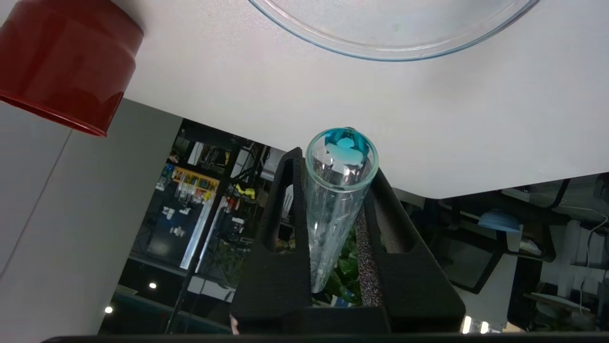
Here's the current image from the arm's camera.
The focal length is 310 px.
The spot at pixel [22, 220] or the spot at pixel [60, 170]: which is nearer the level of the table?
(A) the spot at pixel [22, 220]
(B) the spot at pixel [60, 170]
(B)
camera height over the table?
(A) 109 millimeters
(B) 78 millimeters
(A)
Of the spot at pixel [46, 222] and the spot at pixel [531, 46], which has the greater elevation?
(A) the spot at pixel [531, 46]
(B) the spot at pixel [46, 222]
(B)
